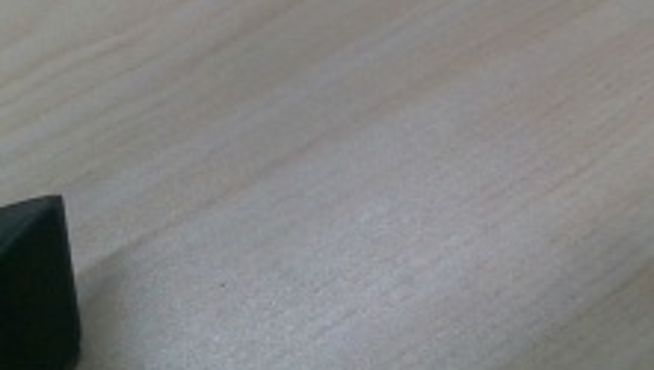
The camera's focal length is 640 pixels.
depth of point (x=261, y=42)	0.151 m
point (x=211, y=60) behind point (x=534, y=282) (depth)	0.023 m
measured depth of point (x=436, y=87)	0.147 m
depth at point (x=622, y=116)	0.143 m
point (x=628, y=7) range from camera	0.158 m
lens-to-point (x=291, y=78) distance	0.147 m
